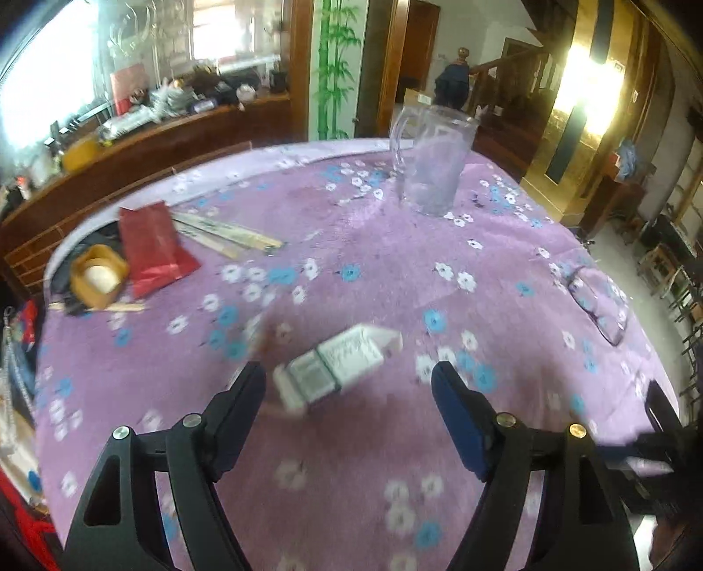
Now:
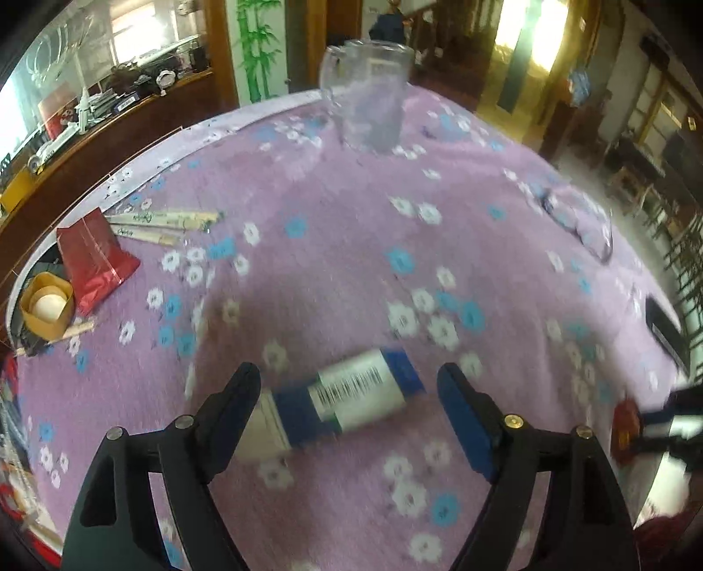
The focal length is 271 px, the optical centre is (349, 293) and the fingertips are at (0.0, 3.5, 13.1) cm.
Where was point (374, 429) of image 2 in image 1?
[384, 453]
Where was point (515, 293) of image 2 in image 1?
[526, 363]
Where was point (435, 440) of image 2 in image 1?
[432, 474]
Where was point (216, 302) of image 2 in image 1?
[270, 321]
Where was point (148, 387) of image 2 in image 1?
[188, 378]
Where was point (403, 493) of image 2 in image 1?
[396, 514]
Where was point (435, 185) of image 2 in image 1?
[476, 255]
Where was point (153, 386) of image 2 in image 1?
[193, 378]
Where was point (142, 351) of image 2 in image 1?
[189, 345]
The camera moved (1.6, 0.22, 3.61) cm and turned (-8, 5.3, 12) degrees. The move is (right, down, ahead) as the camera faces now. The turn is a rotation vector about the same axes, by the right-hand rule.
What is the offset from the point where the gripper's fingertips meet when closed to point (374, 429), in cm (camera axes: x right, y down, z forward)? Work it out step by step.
Match in image 1: (384, 453)
Lens distortion: too large to triangulate
Estimated depth: about 16.1 cm
Right of the camera: about 1.6 cm
Down from the camera: about 8.9 cm
Offset = (right, down, depth) - fingertips = (1.6, 8.9, 16.1) - (0.0, 3.5, 13.1) = (1.6, 5.4, 3.0) cm
Between the fingers? no
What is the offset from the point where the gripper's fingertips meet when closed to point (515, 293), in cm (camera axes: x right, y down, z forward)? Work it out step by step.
Match in image 1: (526, 363)
Lens distortion: too large to triangulate
Estimated depth: about 22.1 cm
Right of the camera: about 15.6 cm
Down from the camera: about 0.0 cm
Offset = (right, down, depth) - fingertips = (15.6, 0.0, 22.1) - (0.0, 3.5, 13.1) = (15.6, -3.5, 9.0) cm
Between the fingers? no
